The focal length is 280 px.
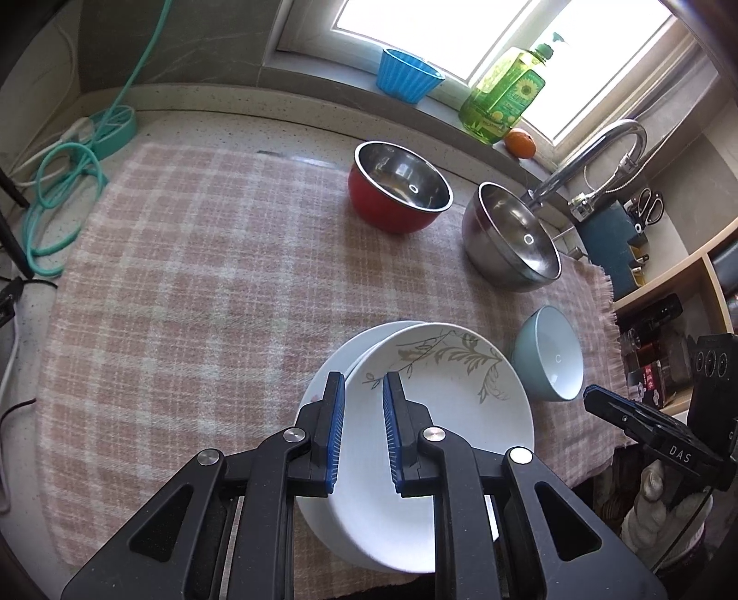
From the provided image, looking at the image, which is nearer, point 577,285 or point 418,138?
point 418,138

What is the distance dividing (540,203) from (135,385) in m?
0.535

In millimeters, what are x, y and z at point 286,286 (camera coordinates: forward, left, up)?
(220, 62, 16)

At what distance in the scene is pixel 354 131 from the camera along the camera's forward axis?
1.293ft

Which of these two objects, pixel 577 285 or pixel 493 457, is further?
pixel 577 285

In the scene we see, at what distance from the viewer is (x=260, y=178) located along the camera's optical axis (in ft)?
0.844

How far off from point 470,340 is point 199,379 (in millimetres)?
203

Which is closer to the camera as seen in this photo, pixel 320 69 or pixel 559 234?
pixel 320 69

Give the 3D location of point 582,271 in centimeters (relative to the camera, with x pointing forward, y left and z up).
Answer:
(50.8, -50.2, 8.1)

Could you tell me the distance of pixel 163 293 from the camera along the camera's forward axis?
6.91 inches

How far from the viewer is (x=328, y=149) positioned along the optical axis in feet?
1.205

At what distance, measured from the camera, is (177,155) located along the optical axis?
228 mm

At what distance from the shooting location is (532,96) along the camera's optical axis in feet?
1.070

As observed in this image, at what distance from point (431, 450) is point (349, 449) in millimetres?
110

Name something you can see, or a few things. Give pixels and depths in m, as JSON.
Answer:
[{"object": "checked cloth", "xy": [208, 277], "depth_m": 0.196}]

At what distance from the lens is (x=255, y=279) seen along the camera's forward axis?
0.212 metres

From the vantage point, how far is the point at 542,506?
0.166 feet

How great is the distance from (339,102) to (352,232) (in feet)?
0.846
